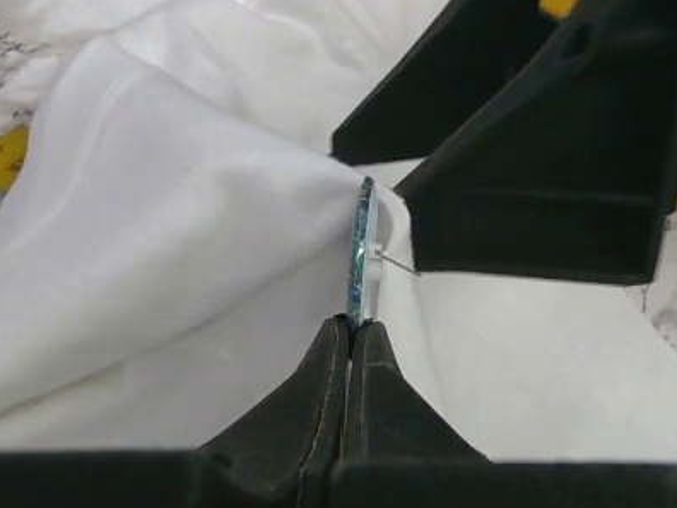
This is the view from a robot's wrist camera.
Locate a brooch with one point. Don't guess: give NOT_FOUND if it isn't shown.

(364, 254)

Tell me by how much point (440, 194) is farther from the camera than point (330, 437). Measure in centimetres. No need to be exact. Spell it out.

nine centimetres

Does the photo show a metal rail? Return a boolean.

false

